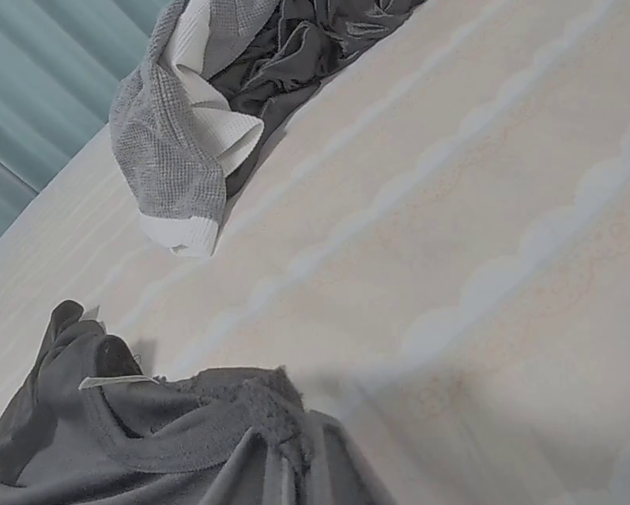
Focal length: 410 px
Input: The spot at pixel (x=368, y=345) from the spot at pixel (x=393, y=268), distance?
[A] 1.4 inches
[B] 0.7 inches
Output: [A] 1.4 inches
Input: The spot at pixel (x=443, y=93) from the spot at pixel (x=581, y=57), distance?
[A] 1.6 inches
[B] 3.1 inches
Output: [B] 3.1 inches
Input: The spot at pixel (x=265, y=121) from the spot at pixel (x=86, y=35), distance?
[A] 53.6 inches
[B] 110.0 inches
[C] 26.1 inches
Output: [A] 53.6 inches
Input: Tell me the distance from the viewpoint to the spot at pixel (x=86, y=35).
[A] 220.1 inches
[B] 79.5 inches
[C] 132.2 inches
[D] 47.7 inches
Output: [D] 47.7 inches
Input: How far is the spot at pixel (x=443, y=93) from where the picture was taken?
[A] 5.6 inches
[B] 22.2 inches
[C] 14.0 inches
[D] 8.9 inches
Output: [D] 8.9 inches
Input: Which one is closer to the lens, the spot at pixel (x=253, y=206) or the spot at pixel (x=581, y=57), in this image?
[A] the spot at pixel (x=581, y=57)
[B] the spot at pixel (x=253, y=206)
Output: [A] the spot at pixel (x=581, y=57)
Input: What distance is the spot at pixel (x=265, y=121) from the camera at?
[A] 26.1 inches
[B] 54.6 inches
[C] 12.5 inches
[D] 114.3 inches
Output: [C] 12.5 inches
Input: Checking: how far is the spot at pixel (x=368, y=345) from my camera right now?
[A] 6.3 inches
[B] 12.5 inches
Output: [A] 6.3 inches
